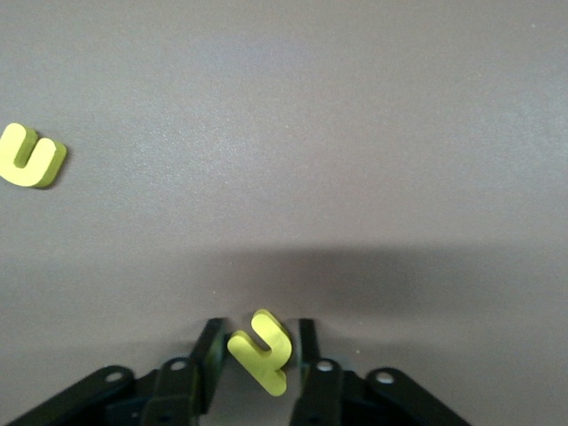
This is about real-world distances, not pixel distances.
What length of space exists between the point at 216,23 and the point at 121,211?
9.7 centimetres

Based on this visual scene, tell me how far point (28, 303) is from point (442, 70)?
0.720 ft

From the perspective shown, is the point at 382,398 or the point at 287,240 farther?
the point at 287,240

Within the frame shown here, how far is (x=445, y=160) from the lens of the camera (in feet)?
0.52

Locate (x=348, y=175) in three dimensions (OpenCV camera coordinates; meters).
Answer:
(0.029, -0.018, 0.158)

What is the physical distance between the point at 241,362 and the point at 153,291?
0.05m

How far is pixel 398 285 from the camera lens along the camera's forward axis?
0.521 ft

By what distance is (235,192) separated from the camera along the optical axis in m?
0.16

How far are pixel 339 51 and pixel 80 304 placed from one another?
0.17 meters

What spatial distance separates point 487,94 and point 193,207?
0.15 meters

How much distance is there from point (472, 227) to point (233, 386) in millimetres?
133

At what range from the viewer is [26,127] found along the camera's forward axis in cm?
15.1

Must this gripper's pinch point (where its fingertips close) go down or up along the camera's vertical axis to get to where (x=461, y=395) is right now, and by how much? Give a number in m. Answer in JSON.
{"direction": "down", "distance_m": 0.025}

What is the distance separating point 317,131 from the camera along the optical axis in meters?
0.16

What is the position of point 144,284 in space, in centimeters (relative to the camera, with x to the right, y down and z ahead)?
(-6.5, 3.2, 15.7)

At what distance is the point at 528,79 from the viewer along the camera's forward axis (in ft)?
0.52

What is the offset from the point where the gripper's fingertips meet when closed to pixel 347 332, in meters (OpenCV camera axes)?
(0.039, -0.005, -0.005)

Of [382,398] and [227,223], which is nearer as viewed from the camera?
[382,398]

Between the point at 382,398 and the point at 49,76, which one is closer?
the point at 382,398

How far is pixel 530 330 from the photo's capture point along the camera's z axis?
0.16 metres

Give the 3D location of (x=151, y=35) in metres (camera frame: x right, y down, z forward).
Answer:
(-0.062, -0.083, 0.157)

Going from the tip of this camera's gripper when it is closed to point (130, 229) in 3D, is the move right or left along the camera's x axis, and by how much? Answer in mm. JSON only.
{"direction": "left", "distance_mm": 60}

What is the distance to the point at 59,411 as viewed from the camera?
95 mm

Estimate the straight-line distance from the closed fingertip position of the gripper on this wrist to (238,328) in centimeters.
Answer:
1.5

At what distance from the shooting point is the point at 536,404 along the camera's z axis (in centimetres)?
16.0
